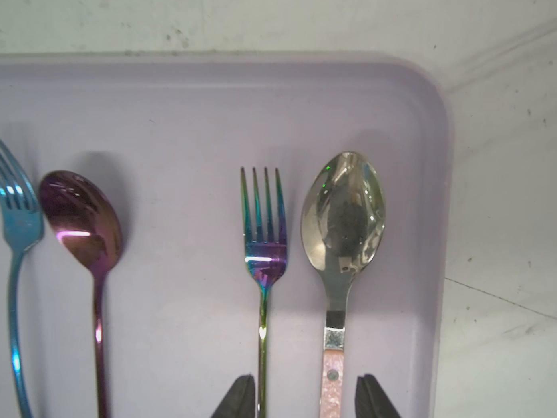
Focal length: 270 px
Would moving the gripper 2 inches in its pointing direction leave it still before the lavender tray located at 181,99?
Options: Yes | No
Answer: Yes
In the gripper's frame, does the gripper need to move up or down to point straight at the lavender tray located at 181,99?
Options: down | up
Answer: up
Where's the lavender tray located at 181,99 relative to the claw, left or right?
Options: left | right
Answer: left
